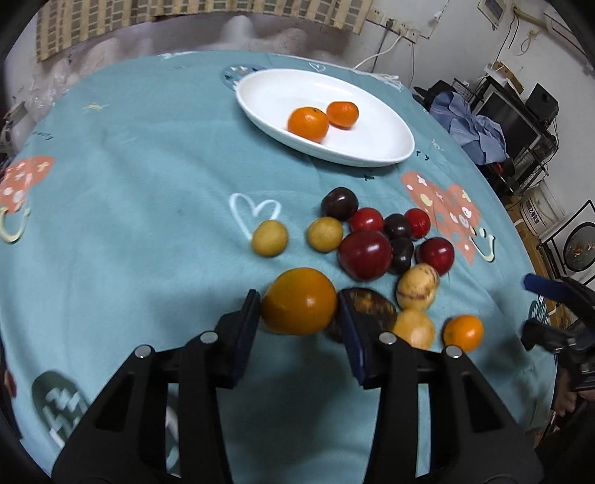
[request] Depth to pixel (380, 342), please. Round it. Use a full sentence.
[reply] From the viewpoint of this photo, pixel (380, 342) is 3 in away.
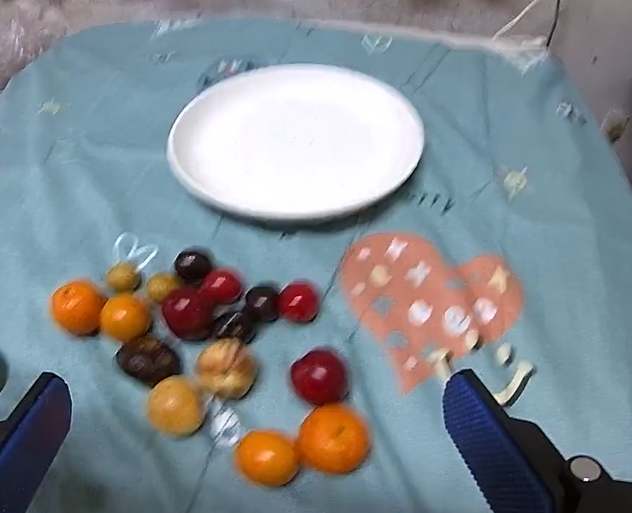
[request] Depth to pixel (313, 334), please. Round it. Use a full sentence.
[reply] From the viewpoint of this photo, pixel (313, 334) is 13 in away.
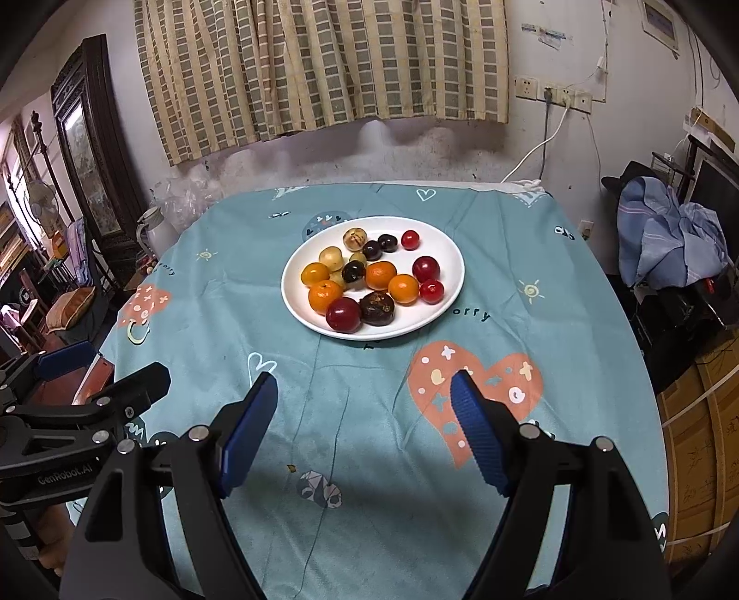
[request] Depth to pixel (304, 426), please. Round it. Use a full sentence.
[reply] From the viewpoint of this photo, pixel (304, 426) is 11 in away.
